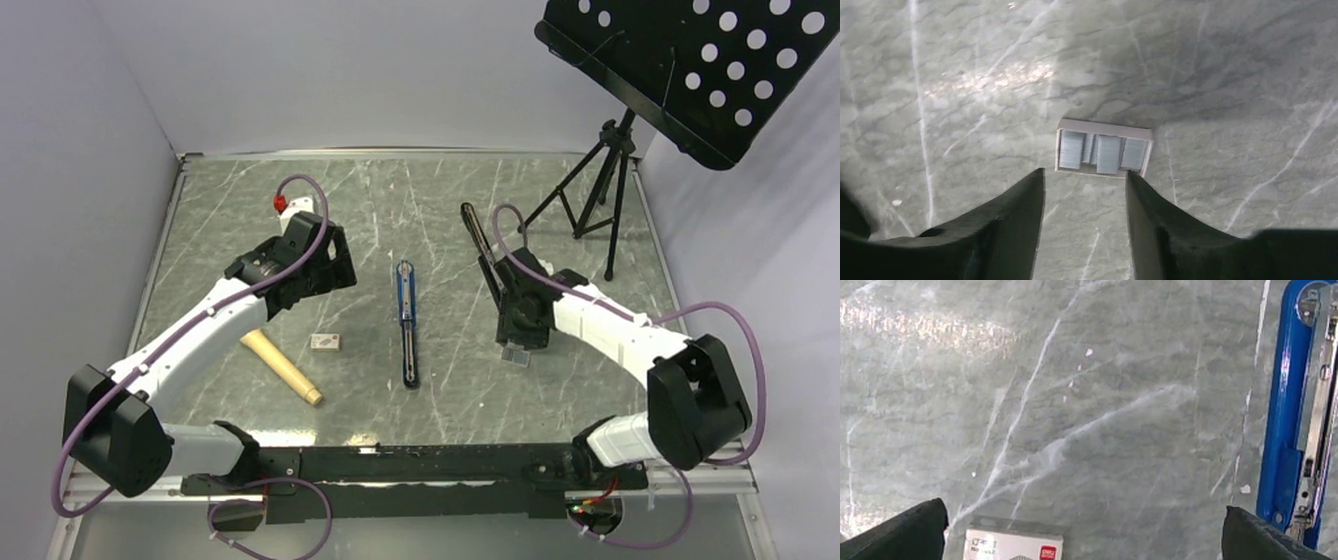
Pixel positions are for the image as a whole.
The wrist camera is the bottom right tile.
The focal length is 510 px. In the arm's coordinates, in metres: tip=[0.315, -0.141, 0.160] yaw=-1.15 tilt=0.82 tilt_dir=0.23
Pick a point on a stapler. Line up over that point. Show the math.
Stapler: at (1297, 399)
Where the gripper would land: (1044, 465)
Gap right in the picture ≈ 0.149 m
Gap up in the picture ≈ 0.039 m
Picture right, in the arm's axes = (cos(yaw), sin(yaw)) = (cos(-1.15), sin(-1.15)) = (0.408, -0.913)
Picture up, in the arm's axes = (-sin(yaw), cos(yaw)) = (0.913, 0.408)
Move = gap right * picture right + gap up * picture up = 0.149 * (0.408, -0.913) + 0.039 * (0.913, 0.408) = (0.096, -0.120) m
New position = tip + move = (0.315, -0.141) + (0.096, -0.120) = (0.411, -0.261) m
Distance to move = sqrt(0.096^2 + (-0.120)^2) = 0.154 m
Lined up before moving (within 0.02 m)? 0.154 >= 0.02, so no
